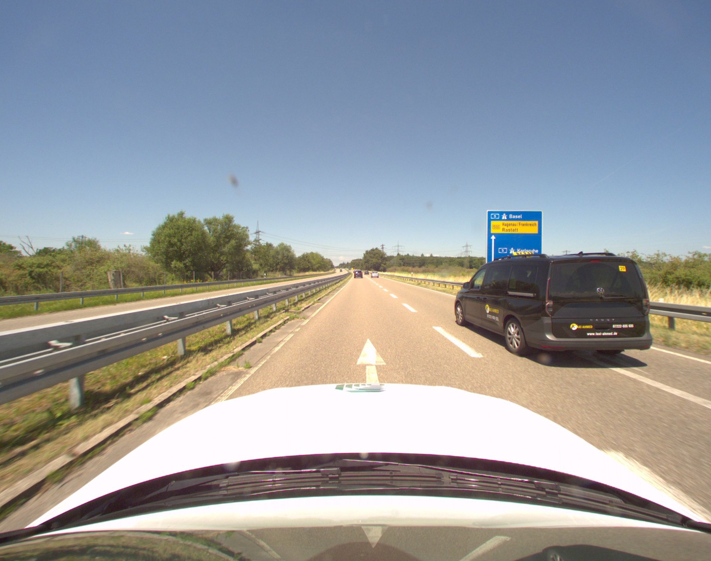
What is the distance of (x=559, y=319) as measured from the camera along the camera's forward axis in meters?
4.30

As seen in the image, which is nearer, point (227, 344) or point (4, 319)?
point (227, 344)

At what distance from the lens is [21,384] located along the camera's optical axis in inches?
104

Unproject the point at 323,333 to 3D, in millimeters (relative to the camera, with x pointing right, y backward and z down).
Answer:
(-773, -7322, 1265)

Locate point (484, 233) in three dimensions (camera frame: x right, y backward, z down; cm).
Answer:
(788, -1835, -283)

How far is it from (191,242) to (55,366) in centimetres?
4278

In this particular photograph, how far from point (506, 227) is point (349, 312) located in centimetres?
1235

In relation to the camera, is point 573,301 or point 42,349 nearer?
point 42,349

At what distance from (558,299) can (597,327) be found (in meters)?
0.63

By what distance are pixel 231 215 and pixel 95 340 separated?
54040mm

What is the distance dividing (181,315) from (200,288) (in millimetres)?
25016

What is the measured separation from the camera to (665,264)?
3088 centimetres

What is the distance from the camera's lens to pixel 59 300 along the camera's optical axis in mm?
14946

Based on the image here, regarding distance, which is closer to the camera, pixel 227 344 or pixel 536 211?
pixel 227 344

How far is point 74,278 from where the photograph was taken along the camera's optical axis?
97.7ft

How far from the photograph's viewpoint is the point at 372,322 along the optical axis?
8.82 meters

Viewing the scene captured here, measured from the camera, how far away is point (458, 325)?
826cm

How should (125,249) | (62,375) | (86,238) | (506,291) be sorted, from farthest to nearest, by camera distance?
(86,238), (125,249), (506,291), (62,375)

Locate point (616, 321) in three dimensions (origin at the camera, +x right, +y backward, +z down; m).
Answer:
(3.24, -3.78, 0.50)

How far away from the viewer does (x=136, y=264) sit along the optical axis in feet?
119

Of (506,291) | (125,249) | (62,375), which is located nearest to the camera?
(62,375)

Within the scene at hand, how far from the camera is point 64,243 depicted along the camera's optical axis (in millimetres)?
33411

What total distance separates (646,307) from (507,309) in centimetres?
444
